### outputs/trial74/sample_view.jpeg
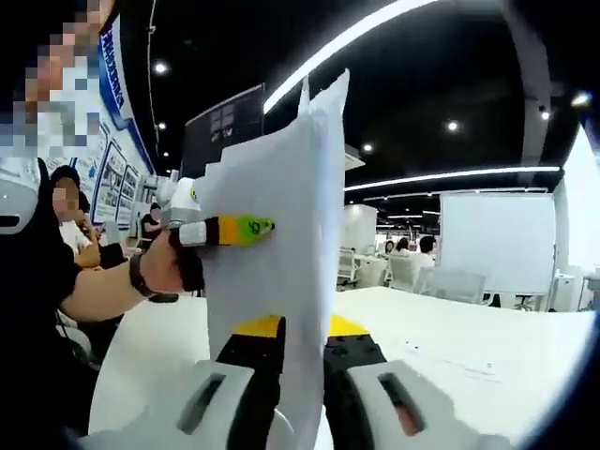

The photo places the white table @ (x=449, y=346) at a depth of 0.3 m.
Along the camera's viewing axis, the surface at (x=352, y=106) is 2.4 m out.
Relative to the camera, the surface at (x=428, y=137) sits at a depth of 2.6 m.
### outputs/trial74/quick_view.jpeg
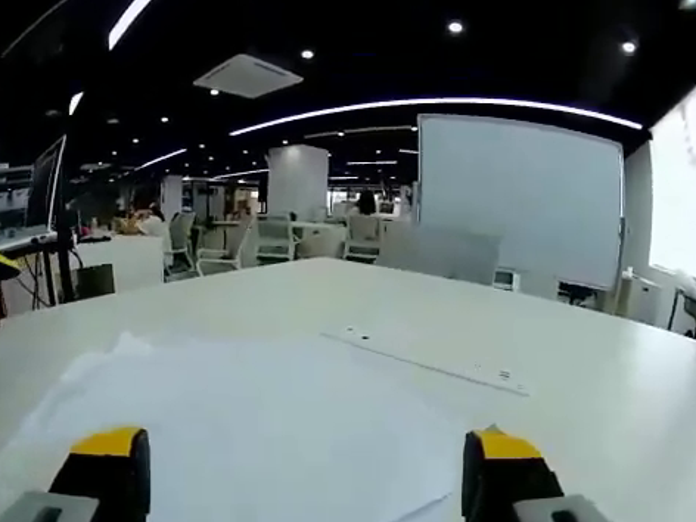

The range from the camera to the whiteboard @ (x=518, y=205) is 1.0 m.
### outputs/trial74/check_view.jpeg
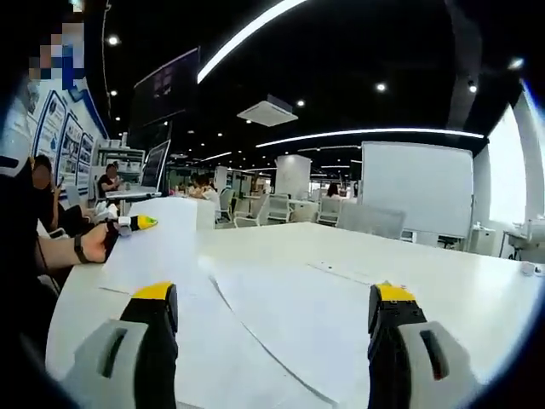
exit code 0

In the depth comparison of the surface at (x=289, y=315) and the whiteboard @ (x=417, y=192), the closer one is the surface at (x=289, y=315).
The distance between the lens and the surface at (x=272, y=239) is 0.7 m.
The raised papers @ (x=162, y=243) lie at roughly 0.3 m from the camera.
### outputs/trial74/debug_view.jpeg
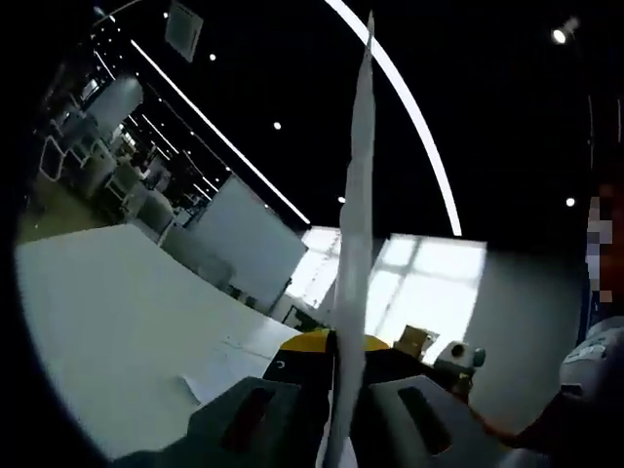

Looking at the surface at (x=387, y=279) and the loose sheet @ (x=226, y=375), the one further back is the surface at (x=387, y=279).
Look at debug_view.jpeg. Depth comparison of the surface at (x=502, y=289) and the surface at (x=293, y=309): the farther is the surface at (x=293, y=309).
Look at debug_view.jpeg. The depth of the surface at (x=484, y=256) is 2.2 m.
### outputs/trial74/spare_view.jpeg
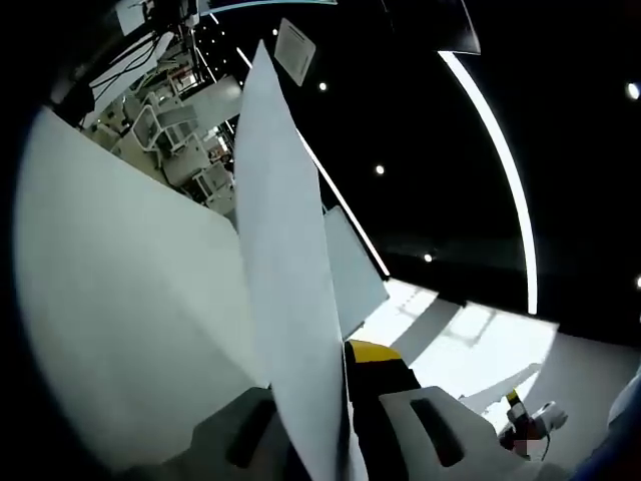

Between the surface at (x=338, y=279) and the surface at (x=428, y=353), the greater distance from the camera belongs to the surface at (x=428, y=353).
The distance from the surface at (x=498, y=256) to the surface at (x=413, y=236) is 1.6 m.
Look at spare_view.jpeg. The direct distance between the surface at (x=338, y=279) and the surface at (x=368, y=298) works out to 0.3 m.
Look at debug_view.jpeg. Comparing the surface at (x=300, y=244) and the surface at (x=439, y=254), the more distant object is the surface at (x=439, y=254).
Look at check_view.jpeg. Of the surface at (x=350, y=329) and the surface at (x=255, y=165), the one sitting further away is the surface at (x=255, y=165).
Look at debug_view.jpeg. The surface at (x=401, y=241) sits 3.3 m from the camera.
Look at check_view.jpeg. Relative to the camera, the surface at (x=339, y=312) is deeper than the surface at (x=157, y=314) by 0.2 m.
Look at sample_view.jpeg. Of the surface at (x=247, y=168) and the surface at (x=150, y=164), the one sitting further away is the surface at (x=150, y=164).
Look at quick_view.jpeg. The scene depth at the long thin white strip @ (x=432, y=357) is 0.4 m.
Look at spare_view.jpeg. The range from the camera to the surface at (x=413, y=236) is 3.6 m.
